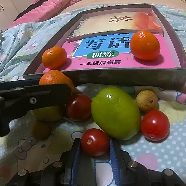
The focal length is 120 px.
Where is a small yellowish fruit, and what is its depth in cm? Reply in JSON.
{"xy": [147, 101], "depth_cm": 10.6}
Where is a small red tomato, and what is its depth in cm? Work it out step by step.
Pixel: (95, 142)
Opposite edges: (80, 142), (109, 142)
Size in the image = 109 - 80 = 29 px
Real size ≈ 2.7 cm
Depth = focal length * real size / size in the image = 120 * 2.7 / 29 = 11.2 cm
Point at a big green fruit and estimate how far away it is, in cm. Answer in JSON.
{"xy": [115, 112], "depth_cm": 9.9}
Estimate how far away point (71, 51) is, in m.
0.20
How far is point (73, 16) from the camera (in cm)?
34.6
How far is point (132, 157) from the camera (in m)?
0.10
